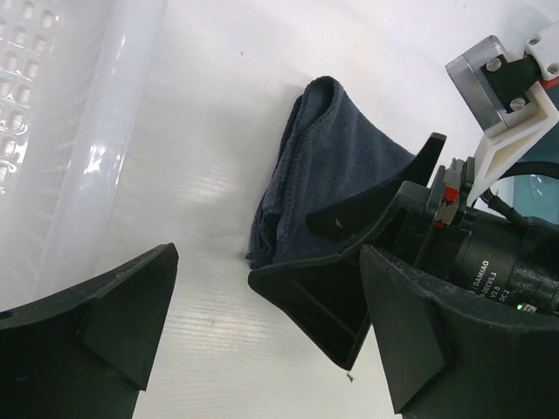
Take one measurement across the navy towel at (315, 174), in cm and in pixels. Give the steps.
Real size ≈ 14.8 cm
Edge pixels: (249, 251), (364, 118)
Size in the image = √((364 − 249)² + (251 − 118)²) = 176 px
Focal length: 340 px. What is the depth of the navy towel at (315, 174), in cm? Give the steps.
Depth = focal length × real size / size in the image = 340 × 14.8 / 176 = 28.6 cm
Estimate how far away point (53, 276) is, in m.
0.12
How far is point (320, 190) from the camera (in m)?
0.28
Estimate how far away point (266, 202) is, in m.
0.25
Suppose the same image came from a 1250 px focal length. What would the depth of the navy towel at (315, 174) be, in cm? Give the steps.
Depth = focal length × real size / size in the image = 1250 × 14.8 / 176 = 105.1 cm
